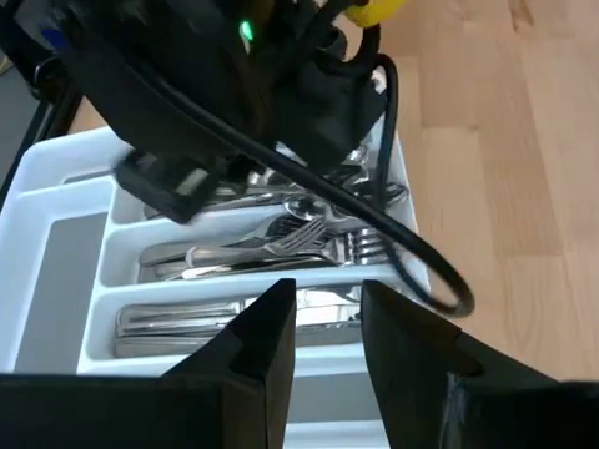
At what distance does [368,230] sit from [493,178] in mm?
118

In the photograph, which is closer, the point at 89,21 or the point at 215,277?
the point at 89,21

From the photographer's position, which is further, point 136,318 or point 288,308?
point 136,318

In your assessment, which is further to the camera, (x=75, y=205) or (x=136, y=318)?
(x=75, y=205)

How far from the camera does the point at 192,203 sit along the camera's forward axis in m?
0.201

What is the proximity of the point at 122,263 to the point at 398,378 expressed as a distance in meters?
0.342

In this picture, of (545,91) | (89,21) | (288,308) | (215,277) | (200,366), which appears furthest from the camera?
(545,91)

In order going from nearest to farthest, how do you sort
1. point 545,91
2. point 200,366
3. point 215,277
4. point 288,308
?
point 200,366, point 288,308, point 215,277, point 545,91

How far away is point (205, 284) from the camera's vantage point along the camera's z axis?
0.317 meters

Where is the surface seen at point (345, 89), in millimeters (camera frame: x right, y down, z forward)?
(22, -67, 203)

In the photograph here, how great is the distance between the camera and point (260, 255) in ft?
1.068

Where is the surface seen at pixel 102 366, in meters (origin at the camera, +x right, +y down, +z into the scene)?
(-0.156, 0.112, 0.310)

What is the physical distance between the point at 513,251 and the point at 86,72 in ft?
1.004

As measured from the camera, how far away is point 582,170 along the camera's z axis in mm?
334

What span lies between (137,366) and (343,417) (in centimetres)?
16.0

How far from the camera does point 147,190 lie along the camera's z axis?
0.198m

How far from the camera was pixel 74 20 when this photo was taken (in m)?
0.114

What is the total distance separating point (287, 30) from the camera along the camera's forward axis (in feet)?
0.598

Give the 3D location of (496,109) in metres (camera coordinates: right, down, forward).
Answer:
(0.179, -0.106, 0.378)

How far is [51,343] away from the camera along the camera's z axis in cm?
35.5

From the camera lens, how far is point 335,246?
12.62 inches

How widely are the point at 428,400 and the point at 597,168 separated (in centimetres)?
35.0

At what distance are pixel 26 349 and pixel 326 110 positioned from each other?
1.161 feet
